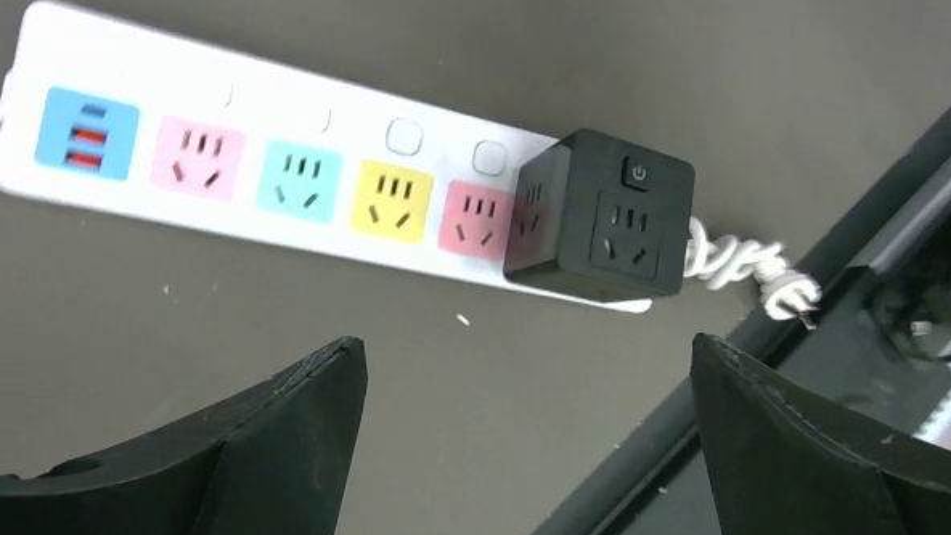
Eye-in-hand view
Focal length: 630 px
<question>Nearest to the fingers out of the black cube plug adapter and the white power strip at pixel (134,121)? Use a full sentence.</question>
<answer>Given the black cube plug adapter and the white power strip at pixel (134,121), the closer one to the gripper is the black cube plug adapter.</answer>
